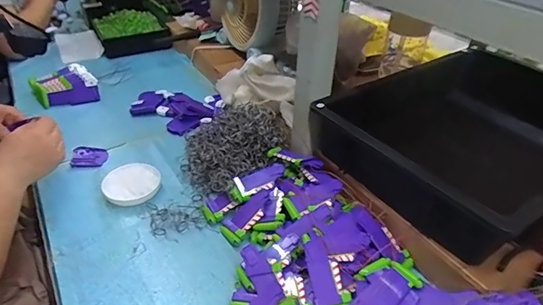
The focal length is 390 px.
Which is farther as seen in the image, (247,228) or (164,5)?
(164,5)

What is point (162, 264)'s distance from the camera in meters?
0.525

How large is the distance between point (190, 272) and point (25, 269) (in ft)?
0.996

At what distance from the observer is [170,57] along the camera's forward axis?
110.3 cm

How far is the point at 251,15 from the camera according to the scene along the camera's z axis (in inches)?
34.89

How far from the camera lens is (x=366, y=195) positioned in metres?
0.571

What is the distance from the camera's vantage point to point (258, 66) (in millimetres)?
728

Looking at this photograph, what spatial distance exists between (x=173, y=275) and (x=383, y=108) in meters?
0.459

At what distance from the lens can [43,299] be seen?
0.591 meters

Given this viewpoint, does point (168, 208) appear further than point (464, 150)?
No

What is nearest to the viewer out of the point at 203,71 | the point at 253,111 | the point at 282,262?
the point at 282,262

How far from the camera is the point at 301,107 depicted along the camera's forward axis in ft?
2.041

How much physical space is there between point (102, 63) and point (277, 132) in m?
0.590

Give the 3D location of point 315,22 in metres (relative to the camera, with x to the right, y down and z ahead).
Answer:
(0.059, -0.174, 0.523)

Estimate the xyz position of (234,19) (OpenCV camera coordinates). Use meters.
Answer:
(-0.089, -0.316, 0.921)

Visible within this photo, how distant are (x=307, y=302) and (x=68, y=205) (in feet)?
1.334

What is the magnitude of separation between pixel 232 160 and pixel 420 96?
388mm

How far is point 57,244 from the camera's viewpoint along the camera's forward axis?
54.5 centimetres

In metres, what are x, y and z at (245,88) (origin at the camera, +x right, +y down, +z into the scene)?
(-0.054, -0.131, 0.803)

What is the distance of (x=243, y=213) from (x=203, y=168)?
11.5 cm

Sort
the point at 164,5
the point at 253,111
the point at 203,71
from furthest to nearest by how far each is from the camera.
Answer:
the point at 164,5 > the point at 203,71 > the point at 253,111

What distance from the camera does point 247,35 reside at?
35.72 inches

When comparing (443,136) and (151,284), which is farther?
(443,136)
